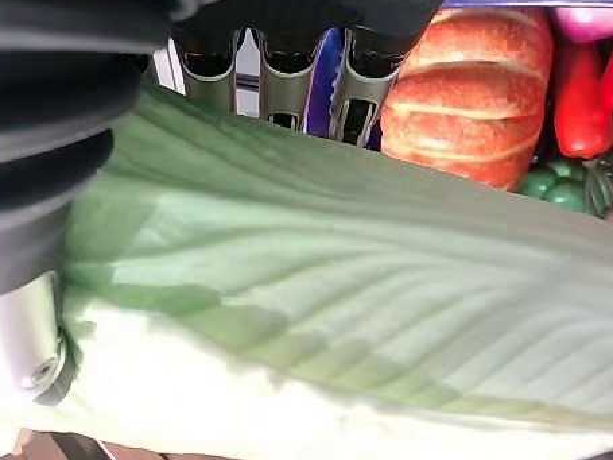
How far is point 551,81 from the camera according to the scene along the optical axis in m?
0.430

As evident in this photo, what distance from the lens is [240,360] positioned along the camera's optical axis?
0.291ft

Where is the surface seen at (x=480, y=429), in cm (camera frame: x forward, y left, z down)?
(10.8, -4.2, 4.9)

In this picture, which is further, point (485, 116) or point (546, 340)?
point (485, 116)

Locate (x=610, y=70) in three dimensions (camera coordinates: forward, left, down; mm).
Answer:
(397, -244, -127)

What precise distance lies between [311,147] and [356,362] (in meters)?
0.051

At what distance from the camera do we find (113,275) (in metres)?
0.083

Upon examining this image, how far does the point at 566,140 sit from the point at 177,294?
1.464 feet

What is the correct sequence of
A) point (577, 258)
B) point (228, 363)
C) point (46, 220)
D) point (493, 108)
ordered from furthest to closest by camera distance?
point (493, 108) → point (577, 258) → point (228, 363) → point (46, 220)

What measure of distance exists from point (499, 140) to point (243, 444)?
370mm

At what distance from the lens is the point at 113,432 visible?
4.11 inches

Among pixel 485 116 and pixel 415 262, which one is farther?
pixel 485 116

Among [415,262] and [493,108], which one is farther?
[493,108]

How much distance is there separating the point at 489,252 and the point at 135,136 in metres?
0.081

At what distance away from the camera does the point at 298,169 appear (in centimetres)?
9.8

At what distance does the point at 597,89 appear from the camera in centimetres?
41.3

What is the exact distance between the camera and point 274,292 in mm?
89

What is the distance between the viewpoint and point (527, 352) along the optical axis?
0.105 metres

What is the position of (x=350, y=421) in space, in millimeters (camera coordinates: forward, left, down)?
(100, -10, 45)

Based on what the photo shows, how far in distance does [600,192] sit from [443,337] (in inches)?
17.51

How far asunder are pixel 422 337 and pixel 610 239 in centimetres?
5.6

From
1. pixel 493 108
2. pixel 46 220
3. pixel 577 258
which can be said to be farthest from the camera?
pixel 493 108

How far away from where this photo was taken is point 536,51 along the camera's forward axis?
1.271 ft
